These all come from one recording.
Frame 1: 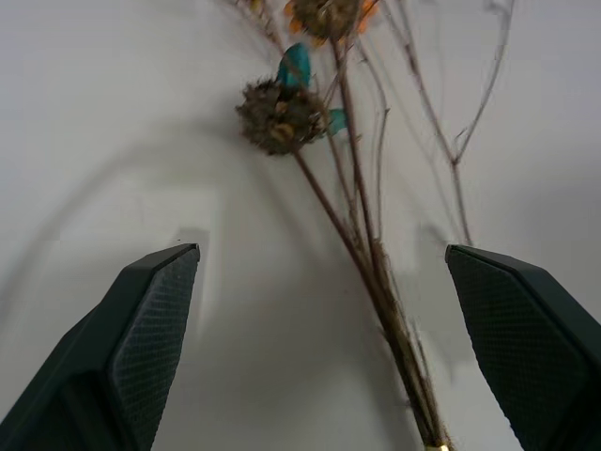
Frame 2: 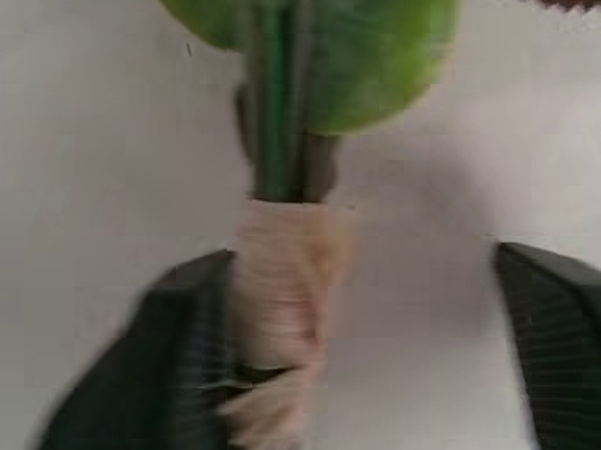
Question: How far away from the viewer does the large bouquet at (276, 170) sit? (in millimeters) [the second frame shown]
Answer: 92

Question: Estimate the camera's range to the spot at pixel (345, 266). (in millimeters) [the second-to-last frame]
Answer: 126

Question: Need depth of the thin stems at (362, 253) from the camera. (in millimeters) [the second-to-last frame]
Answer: 129

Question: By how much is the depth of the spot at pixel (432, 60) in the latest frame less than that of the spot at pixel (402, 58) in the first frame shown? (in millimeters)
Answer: 79

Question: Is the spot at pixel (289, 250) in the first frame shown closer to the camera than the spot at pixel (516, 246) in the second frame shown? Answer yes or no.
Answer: no

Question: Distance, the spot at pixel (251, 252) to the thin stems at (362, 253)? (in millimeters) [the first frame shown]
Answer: 39

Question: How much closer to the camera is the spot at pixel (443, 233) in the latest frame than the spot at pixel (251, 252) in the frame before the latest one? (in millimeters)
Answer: 23

